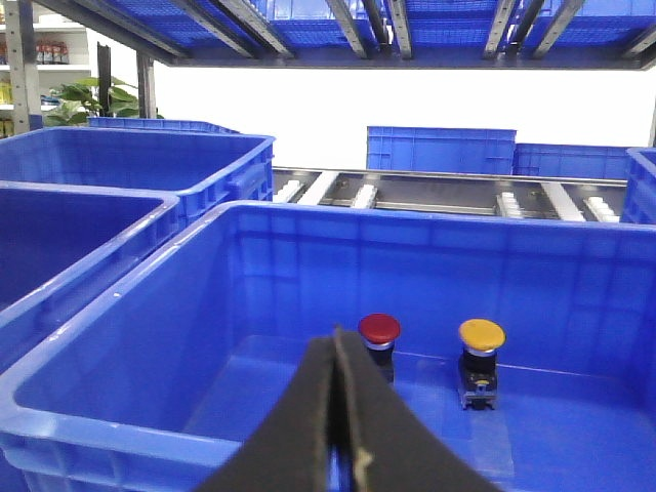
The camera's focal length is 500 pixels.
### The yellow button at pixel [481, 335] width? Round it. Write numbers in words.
Four centimetres

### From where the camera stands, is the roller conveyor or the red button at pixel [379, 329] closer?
The red button

